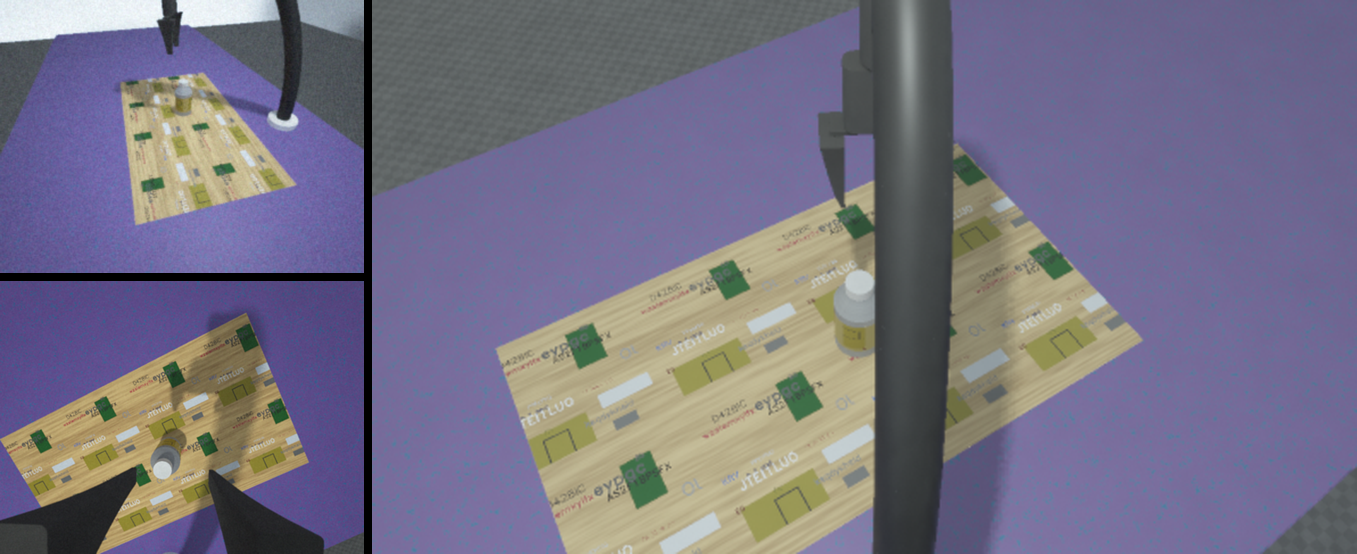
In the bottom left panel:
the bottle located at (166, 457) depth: 239 mm
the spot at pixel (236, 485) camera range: 345 mm
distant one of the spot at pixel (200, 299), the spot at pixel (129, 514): the spot at pixel (129, 514)
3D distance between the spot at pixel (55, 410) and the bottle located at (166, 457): 304 mm
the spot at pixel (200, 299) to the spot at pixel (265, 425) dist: 319 mm
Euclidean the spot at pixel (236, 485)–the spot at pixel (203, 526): 136 mm
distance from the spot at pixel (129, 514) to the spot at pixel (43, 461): 252 mm
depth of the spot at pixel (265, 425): 330 mm
